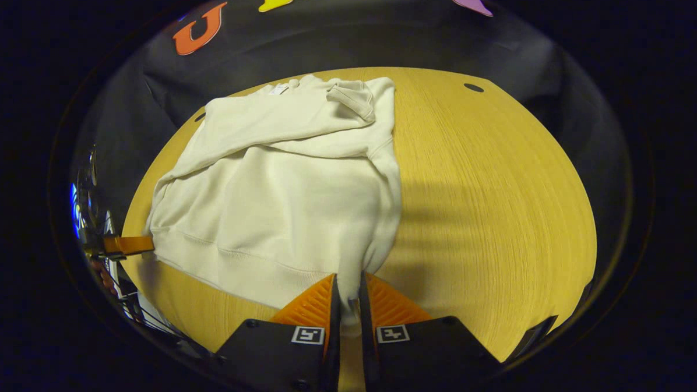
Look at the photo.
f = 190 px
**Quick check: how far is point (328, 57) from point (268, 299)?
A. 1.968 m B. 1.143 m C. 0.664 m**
C.

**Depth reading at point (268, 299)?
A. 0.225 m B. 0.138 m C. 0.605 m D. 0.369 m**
B.

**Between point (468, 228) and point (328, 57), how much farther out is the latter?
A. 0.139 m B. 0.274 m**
B.

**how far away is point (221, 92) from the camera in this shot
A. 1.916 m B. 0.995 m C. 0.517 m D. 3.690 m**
C.

